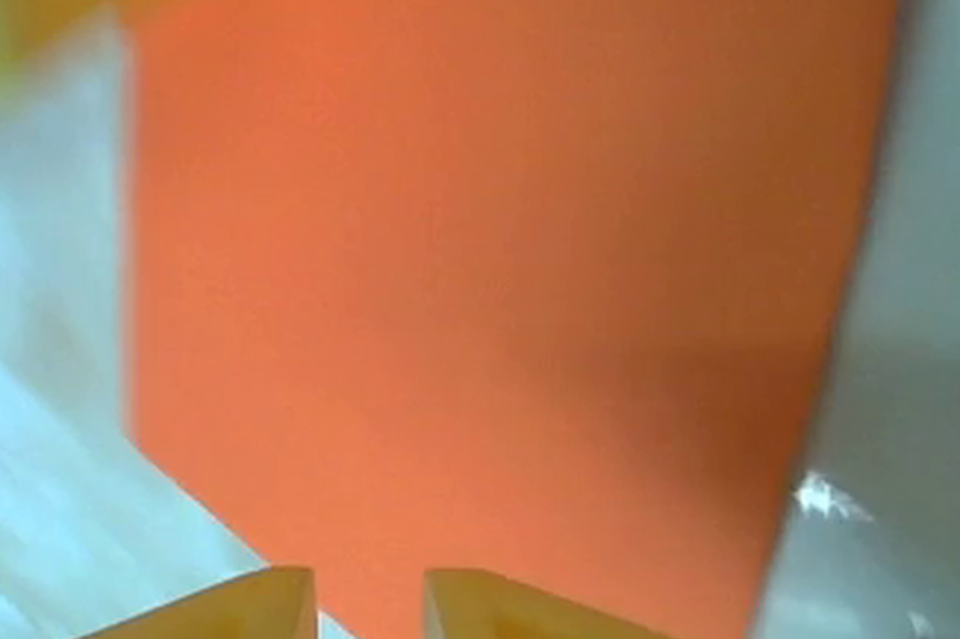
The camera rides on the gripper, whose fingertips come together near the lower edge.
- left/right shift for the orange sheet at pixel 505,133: right 1.3 cm
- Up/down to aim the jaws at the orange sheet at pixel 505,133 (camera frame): up
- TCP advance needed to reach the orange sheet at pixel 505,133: 3.4 cm
